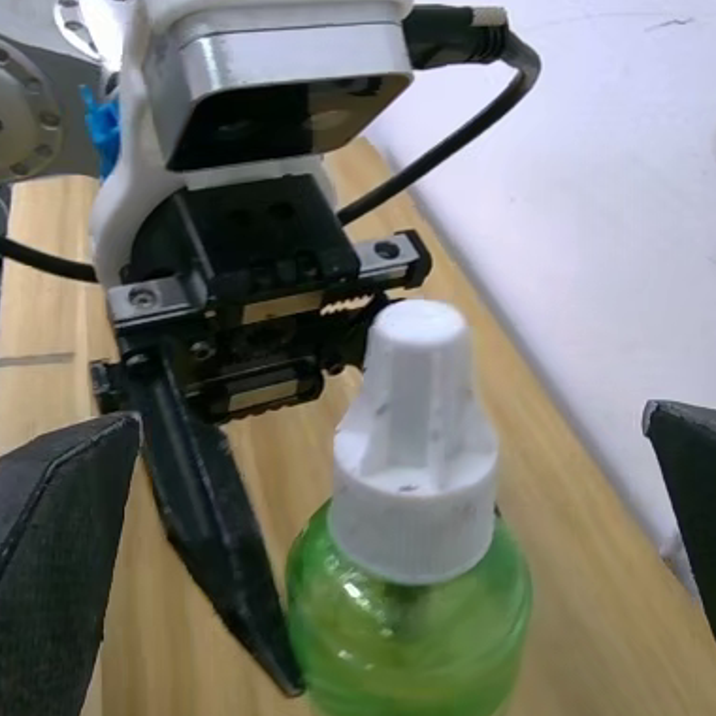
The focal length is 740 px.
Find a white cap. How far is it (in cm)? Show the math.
Position in the image: (415, 445)
Edges: (336, 437), (496, 446)
Size in the image = √((496 - 336)² + (446 - 437)²) = 160 px
Actual size ≈ 2.5 cm
Depth = focal length × actual size / size in the image = 740 × 2.5 / 160 = 11.6 cm
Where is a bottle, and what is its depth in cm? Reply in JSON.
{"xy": [411, 596], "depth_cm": 12.3}
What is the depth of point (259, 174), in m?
0.17
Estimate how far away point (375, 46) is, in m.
0.12
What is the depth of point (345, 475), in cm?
11.6
